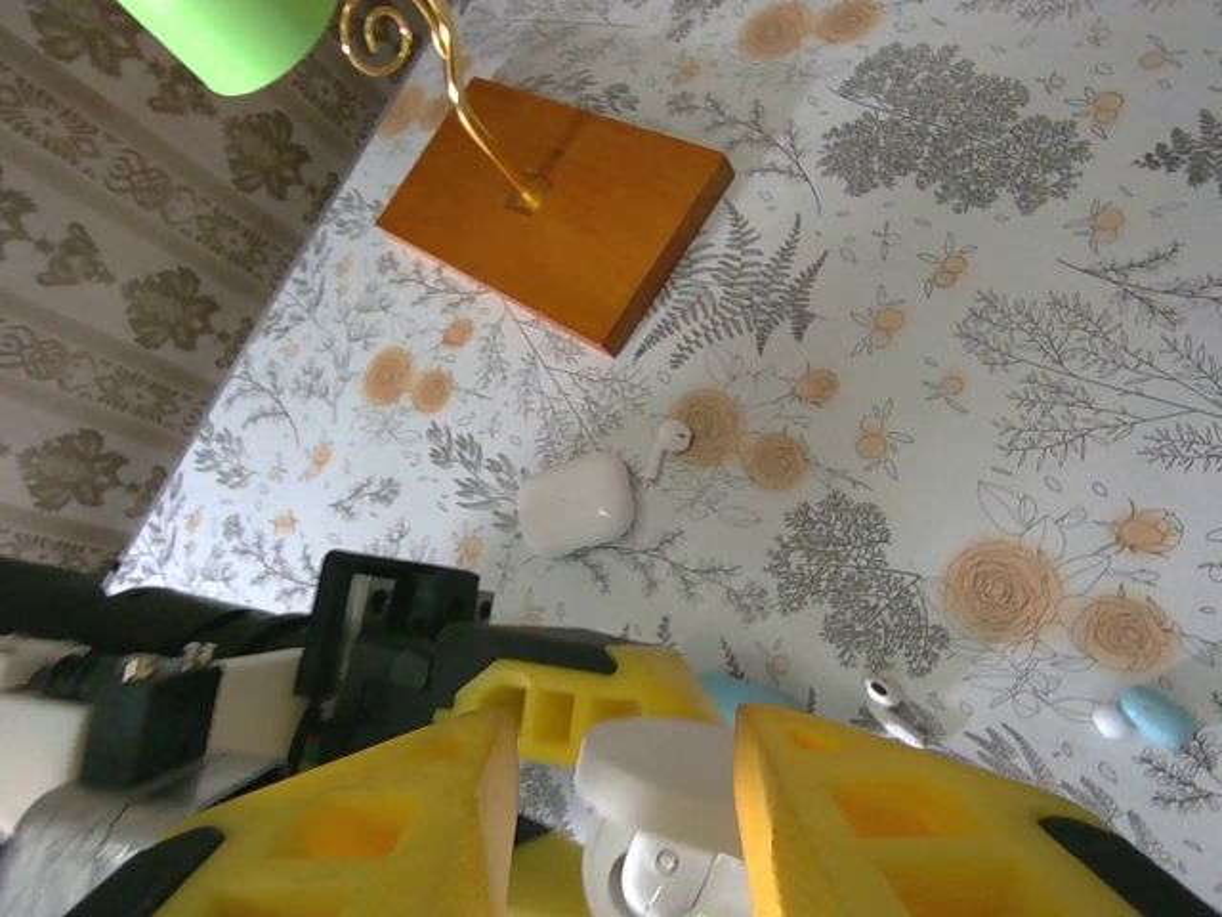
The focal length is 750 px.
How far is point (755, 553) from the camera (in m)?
0.335
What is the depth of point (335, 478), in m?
0.462
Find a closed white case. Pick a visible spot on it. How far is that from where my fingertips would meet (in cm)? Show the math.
Where the fingertips would meet: at (626, 742), depth ~ 9.3 cm
Closed white case: at (577, 505), depth ~ 35.9 cm
Forward = object depth - fingertip depth = 35.9 - 9.3 = 26.6 cm
Right of the fingertips ~ -2.0 cm
Down from the fingertips ~ -1.3 cm
Distance = sqrt(forward**2 + right**2 + down**2) = sqrt(26.6**2 + (-2.0)**2 + (-1.3)**2) = 26.7 cm
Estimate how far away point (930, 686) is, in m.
0.289
